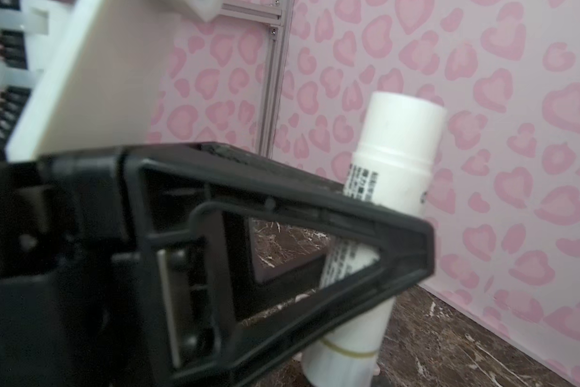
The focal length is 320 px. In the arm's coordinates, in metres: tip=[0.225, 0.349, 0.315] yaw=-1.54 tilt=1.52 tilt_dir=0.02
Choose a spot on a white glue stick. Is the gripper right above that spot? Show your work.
White glue stick: pixel (390, 176)
Where the gripper would land: (305, 373)
Error right in the picture ≈ 0.016 m
Error up in the picture ≈ 0.024 m
Picture right, in the arm's axes = (cos(yaw), sin(yaw)) = (cos(-1.54), sin(-1.54)) = (0.031, -1.000)
Picture up, in the arm's axes = (-sin(yaw), cos(yaw)) = (1.000, 0.031)
Move = error right × picture right + error up × picture up = 0.016 × (0.031, -1.000) + 0.024 × (1.000, 0.031) = (0.024, -0.015) m
Target = tip + move = (0.225, 0.349) + (0.024, -0.015) = (0.249, 0.334) m
Distance to move = √(0.024² + (-0.015)²) = 0.028 m
Lined up (within 0.02 m)? 0.028 ≥ 0.02, so no
